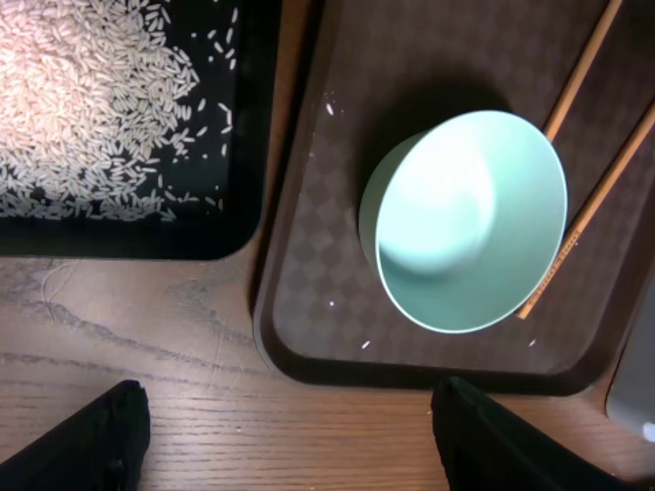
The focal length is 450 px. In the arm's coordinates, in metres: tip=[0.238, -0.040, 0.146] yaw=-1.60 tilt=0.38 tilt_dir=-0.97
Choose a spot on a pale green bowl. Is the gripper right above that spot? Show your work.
Pale green bowl: pixel (464, 197)
Where the gripper would land: (209, 266)
Error right in the picture ~ 0.160 m
Error up in the picture ~ 0.022 m
Picture right, in the arm's axes = (cos(yaw), sin(yaw)) = (cos(-1.60), sin(-1.60)) = (-0.029, -1.000)
Picture up, in the arm's axes = (-sin(yaw), cos(yaw)) = (1.000, -0.029)
Move = error right * picture right + error up * picture up = 0.160 * (-0.029, -1.000) + 0.022 * (1.000, -0.029) = (0.017, -0.161) m
Target = tip + move = (0.238, -0.040) + (0.017, -0.161) = (0.255, -0.201) m
Length of the move = sqrt(0.017**2 + (-0.161)**2) = 0.162 m
Lined up (within 0.02 m)? 0.162 >= 0.02, so no
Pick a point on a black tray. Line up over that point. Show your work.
Black tray: pixel (199, 237)
Where the gripper would land: (209, 266)
Error right in the picture ~ -0.001 m
Error up in the picture ~ 0.007 m
Picture right, in the arm's axes = (cos(yaw), sin(yaw)) = (cos(-1.60), sin(-1.60)) = (-0.029, -1.000)
Picture up, in the arm's axes = (-sin(yaw), cos(yaw)) = (1.000, -0.029)
Move = error right * picture right + error up * picture up = -0.001 * (-0.029, -1.000) + 0.007 * (1.000, -0.029) = (0.007, 0.001) m
Target = tip + move = (0.238, -0.040) + (0.007, 0.001) = (0.245, -0.039) m
Length of the move = sqrt(0.007**2 + 0.001**2) = 0.007 m
Lined up before the move (within 0.02 m)? 0.007 < 0.02, so yes
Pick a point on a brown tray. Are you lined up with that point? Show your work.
Brown tray: pixel (427, 60)
Where the gripper would land: (209, 266)
Error right in the picture ~ 0.129 m
Error up in the picture ~ 0.099 m
Picture right, in the arm's axes = (cos(yaw), sin(yaw)) = (cos(-1.60), sin(-1.60)) = (-0.029, -1.000)
Picture up, in the arm's axes = (-sin(yaw), cos(yaw)) = (1.000, -0.029)
Move = error right * picture right + error up * picture up = 0.129 * (-0.029, -1.000) + 0.099 * (1.000, -0.029) = (0.095, -0.132) m
Target = tip + move = (0.238, -0.040) + (0.095, -0.132) = (0.333, -0.172) m
Length of the move = sqrt(0.095**2 + (-0.132)**2) = 0.163 m
Lined up (within 0.02 m)? 0.163 >= 0.02, so no
